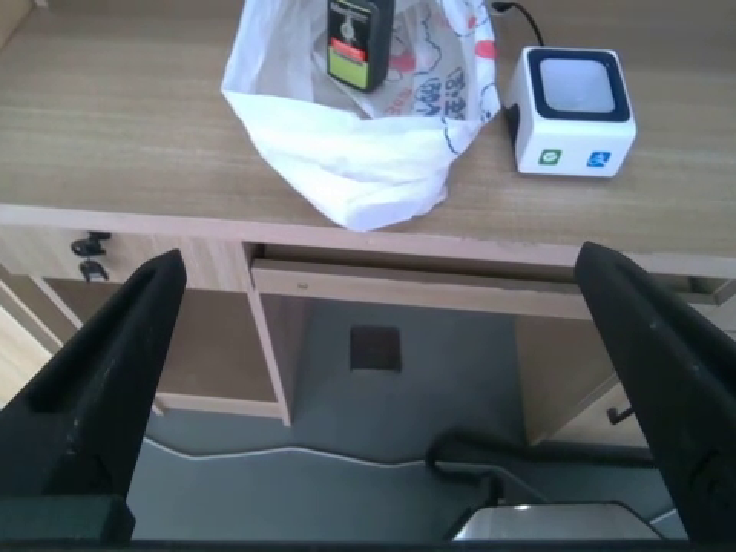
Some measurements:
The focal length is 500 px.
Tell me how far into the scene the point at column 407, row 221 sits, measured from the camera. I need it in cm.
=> 46.0 centimeters
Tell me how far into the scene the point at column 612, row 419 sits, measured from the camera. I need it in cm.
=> 85.4 centimeters
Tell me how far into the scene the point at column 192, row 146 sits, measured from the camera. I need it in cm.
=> 49.7 centimeters
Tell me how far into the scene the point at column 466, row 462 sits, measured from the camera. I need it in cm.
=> 105.1 centimeters
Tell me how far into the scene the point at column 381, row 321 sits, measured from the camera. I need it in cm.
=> 121.5 centimeters
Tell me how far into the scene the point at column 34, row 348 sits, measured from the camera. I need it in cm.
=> 72.5 centimeters
